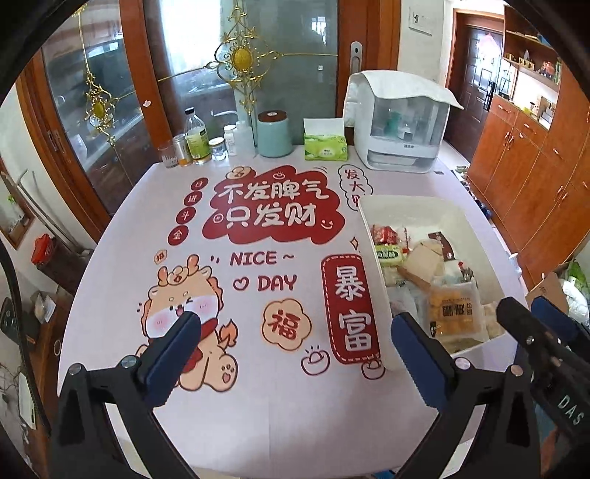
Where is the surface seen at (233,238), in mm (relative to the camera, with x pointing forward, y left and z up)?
(468, 127, 25)

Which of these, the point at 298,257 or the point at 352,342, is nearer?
the point at 352,342

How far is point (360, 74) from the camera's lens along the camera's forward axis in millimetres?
431

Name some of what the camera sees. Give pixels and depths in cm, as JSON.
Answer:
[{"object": "teal canister", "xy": [275, 135], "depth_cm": 60.4}, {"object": "green tissue box", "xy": [325, 146], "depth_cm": 60.7}, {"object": "white covered appliance", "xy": [400, 122], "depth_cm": 49.3}, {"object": "bin", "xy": [368, 243], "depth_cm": 35.6}, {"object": "printed tablecloth", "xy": [258, 228], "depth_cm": 48.1}]

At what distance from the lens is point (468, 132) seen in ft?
6.360

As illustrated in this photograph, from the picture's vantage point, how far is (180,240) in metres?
0.473

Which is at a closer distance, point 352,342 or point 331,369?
point 331,369

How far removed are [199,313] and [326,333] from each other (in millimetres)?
220

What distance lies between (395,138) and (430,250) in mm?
333

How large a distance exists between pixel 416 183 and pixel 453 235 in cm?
23.1

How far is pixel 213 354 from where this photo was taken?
1.049ft

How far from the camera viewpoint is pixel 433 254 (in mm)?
362

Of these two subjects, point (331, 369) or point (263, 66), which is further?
point (263, 66)

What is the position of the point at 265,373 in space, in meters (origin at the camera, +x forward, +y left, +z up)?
(0.303, 0.042, -0.184)

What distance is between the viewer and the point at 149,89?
1.638ft

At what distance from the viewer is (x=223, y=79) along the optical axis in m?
0.540

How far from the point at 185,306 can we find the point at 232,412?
205mm

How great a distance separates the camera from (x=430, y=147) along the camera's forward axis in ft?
1.697
